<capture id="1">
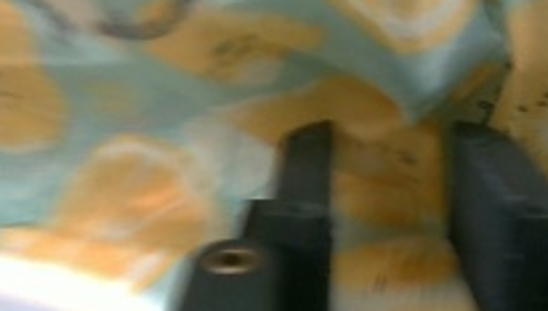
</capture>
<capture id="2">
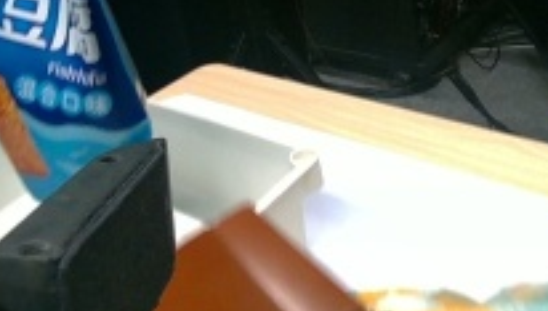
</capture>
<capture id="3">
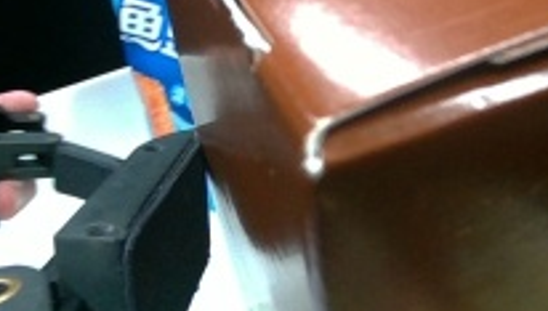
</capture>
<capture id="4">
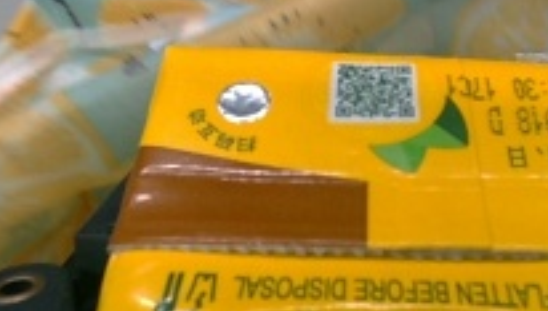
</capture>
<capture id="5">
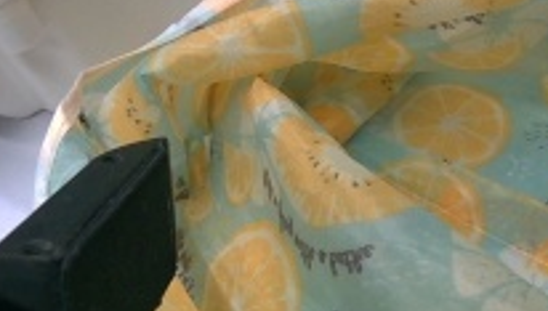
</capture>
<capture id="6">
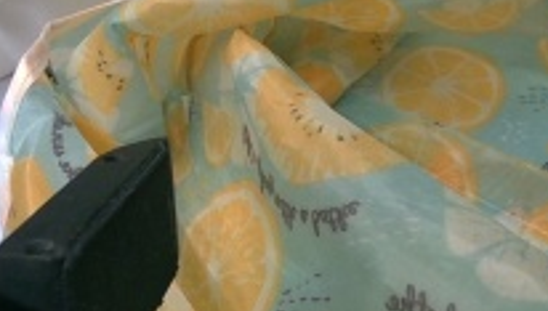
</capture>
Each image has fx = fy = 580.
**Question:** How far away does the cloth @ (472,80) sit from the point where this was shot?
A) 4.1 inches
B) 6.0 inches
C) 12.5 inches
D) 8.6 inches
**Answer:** D)

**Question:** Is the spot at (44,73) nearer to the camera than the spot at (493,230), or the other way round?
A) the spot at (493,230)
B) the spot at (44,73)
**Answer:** A)

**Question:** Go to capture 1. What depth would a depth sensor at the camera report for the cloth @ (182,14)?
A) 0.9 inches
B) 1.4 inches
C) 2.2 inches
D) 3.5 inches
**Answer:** D)

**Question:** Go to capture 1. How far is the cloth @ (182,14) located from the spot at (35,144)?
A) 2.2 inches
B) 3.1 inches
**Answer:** A)

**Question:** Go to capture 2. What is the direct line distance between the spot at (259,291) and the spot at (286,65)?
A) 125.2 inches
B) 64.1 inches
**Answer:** B)

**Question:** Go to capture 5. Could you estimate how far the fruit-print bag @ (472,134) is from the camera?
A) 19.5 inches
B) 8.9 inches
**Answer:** B)

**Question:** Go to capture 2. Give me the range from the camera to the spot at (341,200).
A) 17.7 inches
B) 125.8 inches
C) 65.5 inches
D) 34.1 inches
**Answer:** A)

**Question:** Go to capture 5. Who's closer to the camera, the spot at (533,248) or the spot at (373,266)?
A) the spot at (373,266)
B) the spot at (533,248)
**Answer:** A)

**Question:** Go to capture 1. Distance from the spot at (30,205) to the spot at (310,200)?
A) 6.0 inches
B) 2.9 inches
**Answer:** B)

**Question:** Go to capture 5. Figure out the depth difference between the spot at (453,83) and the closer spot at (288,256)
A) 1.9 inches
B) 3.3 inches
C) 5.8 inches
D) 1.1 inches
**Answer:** B)

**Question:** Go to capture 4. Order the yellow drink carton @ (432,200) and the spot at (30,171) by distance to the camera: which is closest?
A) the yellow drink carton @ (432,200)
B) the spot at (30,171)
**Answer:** A)

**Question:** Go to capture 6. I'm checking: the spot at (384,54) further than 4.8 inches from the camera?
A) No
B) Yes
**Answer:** B)

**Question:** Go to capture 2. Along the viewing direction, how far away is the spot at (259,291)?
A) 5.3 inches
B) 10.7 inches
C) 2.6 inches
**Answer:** A)

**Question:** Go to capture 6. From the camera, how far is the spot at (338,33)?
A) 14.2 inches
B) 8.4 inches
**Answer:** B)

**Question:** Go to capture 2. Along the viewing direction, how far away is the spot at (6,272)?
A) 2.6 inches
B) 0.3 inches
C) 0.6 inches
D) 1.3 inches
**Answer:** A)

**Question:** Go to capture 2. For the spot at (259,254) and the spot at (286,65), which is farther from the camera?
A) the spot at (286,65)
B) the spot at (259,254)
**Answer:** A)

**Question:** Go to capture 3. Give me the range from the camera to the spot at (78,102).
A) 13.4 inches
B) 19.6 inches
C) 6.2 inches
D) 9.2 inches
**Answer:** B)

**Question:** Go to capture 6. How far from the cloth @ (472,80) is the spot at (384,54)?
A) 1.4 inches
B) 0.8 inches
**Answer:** A)

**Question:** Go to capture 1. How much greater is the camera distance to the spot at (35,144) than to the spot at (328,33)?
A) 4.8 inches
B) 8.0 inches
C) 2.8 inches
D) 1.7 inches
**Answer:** D)

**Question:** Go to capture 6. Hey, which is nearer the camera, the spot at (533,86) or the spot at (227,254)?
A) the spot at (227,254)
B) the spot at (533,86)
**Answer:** A)

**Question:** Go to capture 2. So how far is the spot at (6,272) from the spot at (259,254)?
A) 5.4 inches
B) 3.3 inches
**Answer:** B)

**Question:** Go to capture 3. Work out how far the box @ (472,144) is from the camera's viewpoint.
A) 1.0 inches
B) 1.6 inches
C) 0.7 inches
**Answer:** B)

